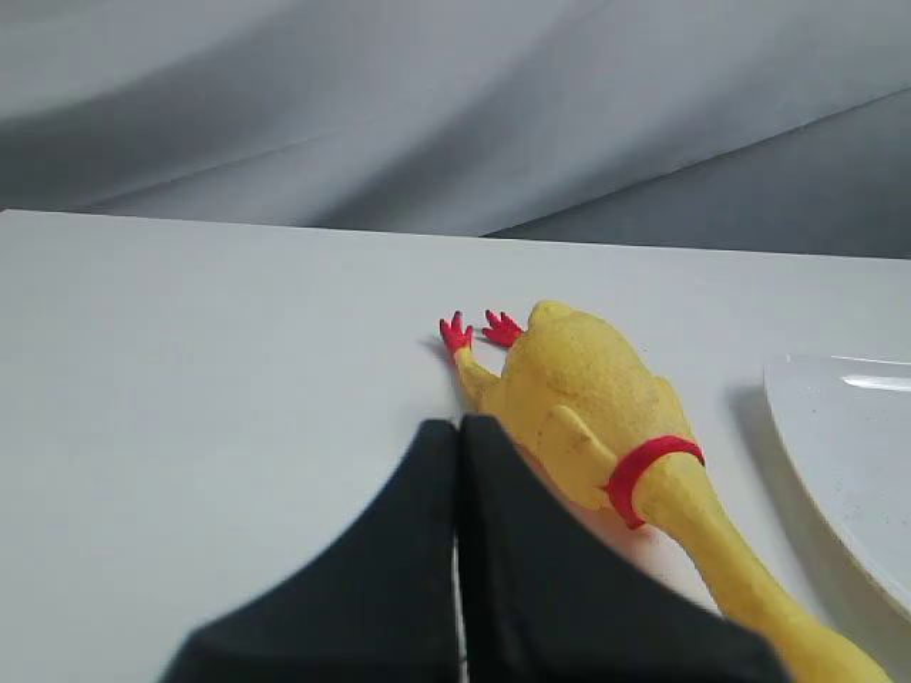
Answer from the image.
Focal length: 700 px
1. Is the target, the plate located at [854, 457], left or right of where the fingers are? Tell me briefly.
The lateral correction needed for the plate located at [854, 457] is to the right.
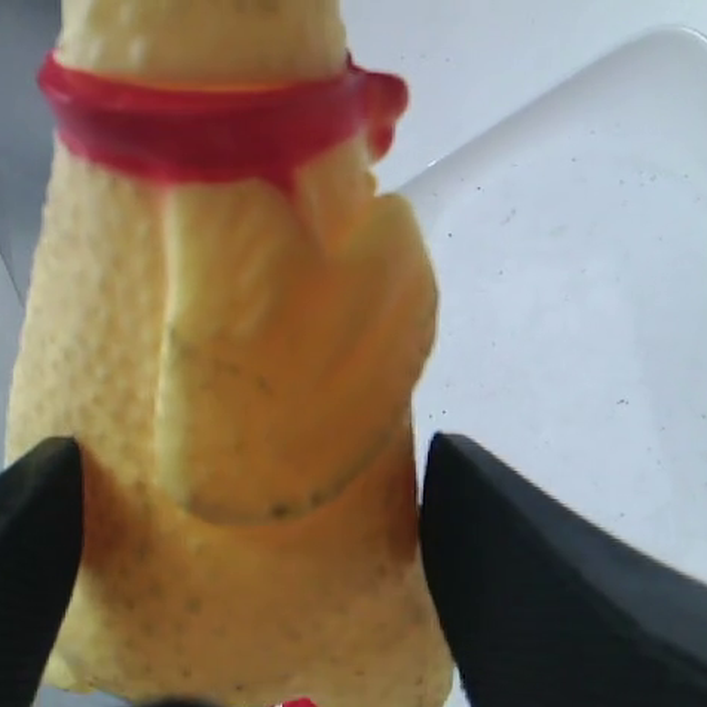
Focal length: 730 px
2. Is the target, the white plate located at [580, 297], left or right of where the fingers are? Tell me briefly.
The lateral correction needed for the white plate located at [580, 297] is to the right.
